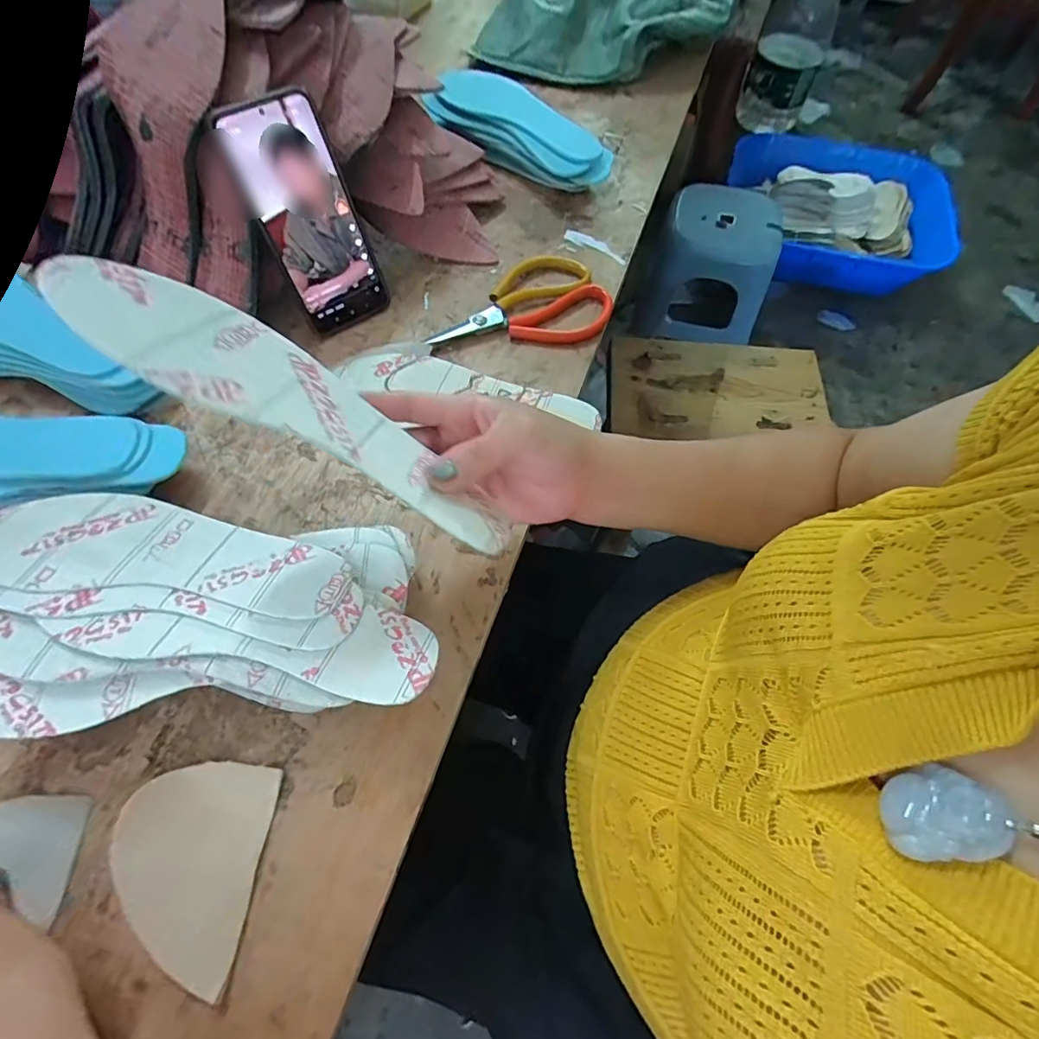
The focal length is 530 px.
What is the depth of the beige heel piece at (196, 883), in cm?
28.8
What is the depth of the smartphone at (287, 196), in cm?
42.9
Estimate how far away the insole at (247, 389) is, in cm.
26.6
